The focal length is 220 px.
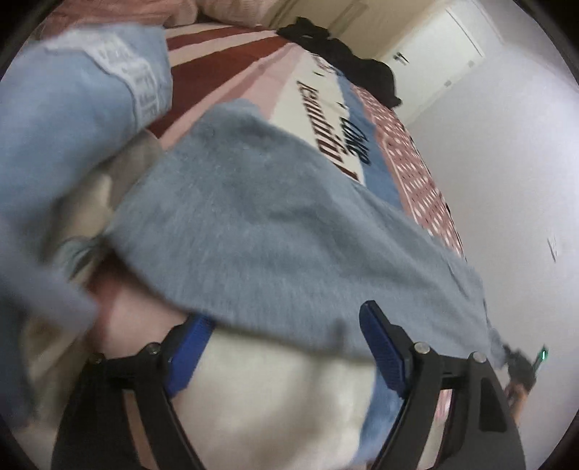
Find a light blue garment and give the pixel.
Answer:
(80, 109)

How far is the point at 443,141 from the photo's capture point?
5.717ft

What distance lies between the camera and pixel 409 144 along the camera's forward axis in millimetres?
634

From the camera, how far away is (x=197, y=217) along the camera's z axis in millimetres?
122

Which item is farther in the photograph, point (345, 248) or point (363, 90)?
point (363, 90)

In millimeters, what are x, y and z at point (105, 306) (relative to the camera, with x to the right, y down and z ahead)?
(-90, 31, 78)

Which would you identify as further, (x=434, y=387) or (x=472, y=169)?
(x=472, y=169)

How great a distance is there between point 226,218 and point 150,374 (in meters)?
0.098

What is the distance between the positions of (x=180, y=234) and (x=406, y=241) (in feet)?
0.733

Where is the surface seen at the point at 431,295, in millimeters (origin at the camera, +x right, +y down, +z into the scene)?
(160, 59, 206)

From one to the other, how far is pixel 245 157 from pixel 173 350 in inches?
5.30

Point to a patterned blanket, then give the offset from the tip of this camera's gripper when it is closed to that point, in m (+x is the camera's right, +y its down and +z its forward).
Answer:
[409, 159], offset (0.311, -0.250, 0.348)

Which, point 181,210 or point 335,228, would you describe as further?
point 335,228

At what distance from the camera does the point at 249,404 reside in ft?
0.313

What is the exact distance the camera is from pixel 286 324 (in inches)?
4.85

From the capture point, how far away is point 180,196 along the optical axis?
11.8cm

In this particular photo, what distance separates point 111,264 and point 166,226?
0.038m

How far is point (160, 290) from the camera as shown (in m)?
0.098

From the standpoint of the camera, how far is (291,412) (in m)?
0.103
